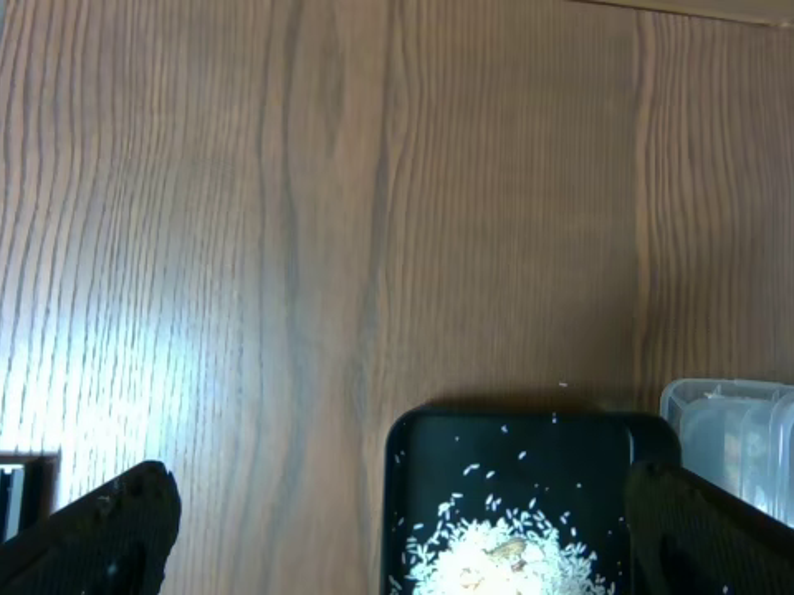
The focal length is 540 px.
**Is the black tray at x=583, y=448 at a distance of less than 0.7 m from the tips of the gripper fingers? (yes/no)**
Yes.

